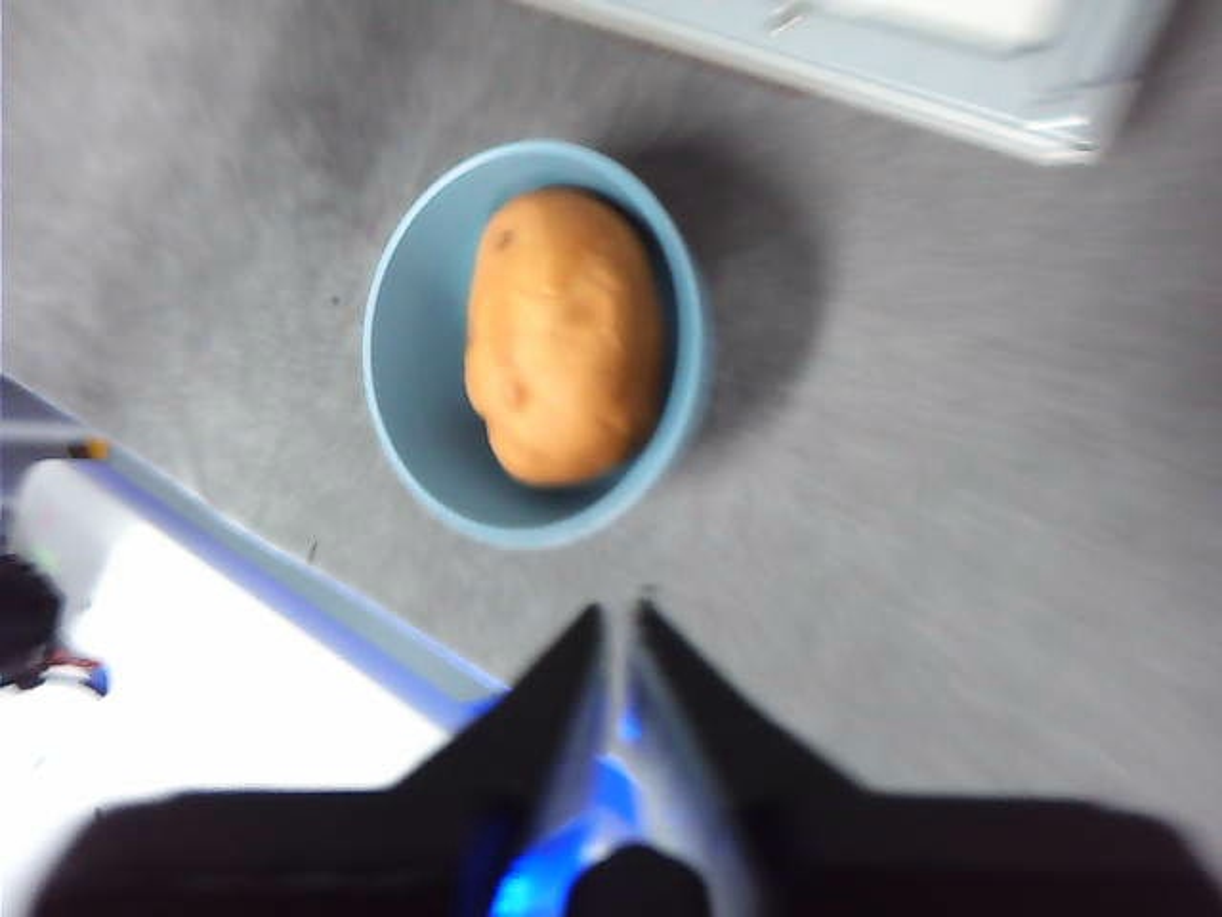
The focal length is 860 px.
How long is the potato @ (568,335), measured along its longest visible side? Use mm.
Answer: Lengthwise, the potato @ (568,335) comes in at around 92mm.
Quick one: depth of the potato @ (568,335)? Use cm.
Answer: The distance from the camera to the potato @ (568,335) is 25.1cm.
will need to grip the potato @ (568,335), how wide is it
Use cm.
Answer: Side to side, the width of the potato @ (568,335) is about 6.1cm.
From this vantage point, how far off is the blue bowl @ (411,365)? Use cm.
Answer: The blue bowl @ (411,365) has a depth from the camera of 29.5cm.
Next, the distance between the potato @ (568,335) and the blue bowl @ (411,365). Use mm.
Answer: The potato @ (568,335) and the blue bowl @ (411,365) sit about 72mm from each other.
